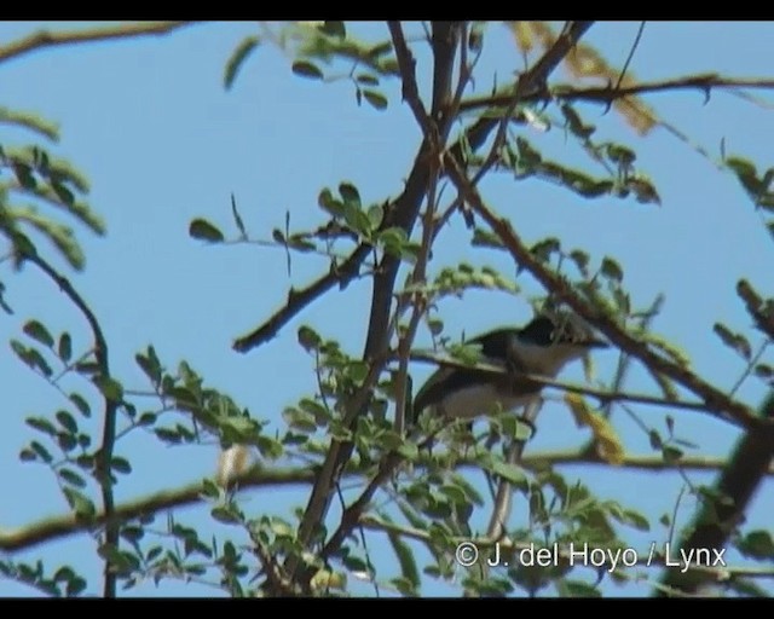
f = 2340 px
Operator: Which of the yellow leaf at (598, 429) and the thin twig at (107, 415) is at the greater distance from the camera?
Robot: the yellow leaf
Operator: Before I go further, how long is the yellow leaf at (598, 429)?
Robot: 44 millimeters
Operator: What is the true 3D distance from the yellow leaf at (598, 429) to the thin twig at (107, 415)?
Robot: 284 millimeters
